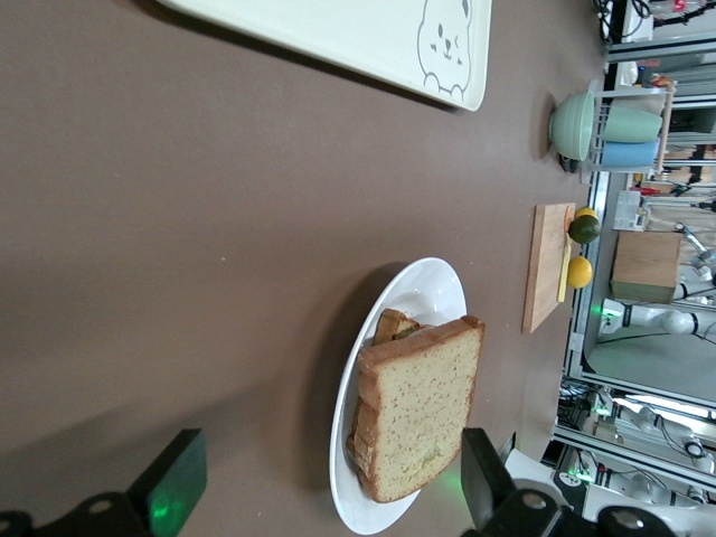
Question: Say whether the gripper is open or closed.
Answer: The gripper is open.

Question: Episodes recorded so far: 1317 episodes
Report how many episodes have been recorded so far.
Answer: So far, 1317 episodes have been recorded.

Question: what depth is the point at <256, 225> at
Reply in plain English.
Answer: It's 0.23 m away.

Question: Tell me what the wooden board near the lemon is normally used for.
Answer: It is normally used as a surface for cutting food.

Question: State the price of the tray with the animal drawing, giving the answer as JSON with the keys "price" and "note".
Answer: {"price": null, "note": "The price can't be told from the photo."}

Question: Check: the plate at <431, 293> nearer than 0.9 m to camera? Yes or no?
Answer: Yes.

